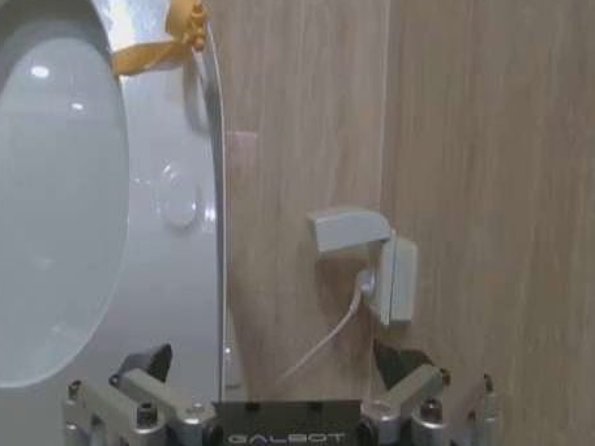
### Given the point at (67, 367) and the point at (351, 171), return the one farther from the camera.
The point at (351, 171).

### Given the point at (503, 316) and the point at (189, 380), return the one farther from the camera.
The point at (503, 316).

### Given the point at (338, 305) and the point at (192, 128), return the one farther from the camera.
The point at (338, 305).

### So how far away from us is the point at (142, 114) in this picture?
14.5 inches.

### Please give distance of the point at (192, 128) from the point at (67, 367).
7.4 inches.

